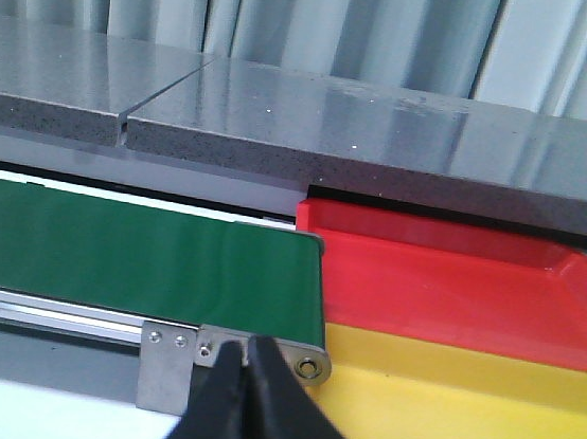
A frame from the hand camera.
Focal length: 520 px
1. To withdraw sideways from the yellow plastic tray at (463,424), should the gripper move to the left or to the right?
left
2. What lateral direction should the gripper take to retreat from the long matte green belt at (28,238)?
right
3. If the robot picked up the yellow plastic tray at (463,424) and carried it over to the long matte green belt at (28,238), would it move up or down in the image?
up
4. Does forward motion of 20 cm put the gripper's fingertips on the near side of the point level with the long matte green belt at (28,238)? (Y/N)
Y
